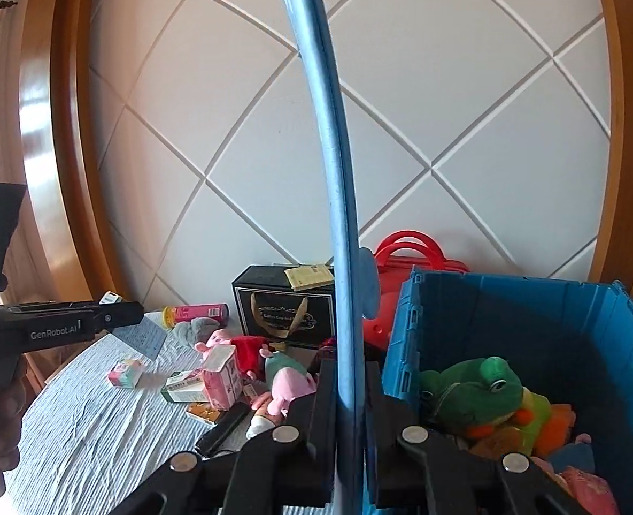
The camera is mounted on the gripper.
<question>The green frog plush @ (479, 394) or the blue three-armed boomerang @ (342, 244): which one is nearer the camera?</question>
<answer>The blue three-armed boomerang is nearer.</answer>
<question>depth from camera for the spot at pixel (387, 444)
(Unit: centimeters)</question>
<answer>Estimated at 7.2 centimeters.</answer>
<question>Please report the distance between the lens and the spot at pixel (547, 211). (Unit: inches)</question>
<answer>About 25.6 inches from the camera.</answer>
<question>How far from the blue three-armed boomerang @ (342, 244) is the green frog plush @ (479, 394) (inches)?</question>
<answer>About 12.8 inches.</answer>
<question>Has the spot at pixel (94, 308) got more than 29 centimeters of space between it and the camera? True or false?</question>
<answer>false</answer>
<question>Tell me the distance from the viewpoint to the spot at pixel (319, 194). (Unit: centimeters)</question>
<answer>I'd say 80.9 centimeters.</answer>
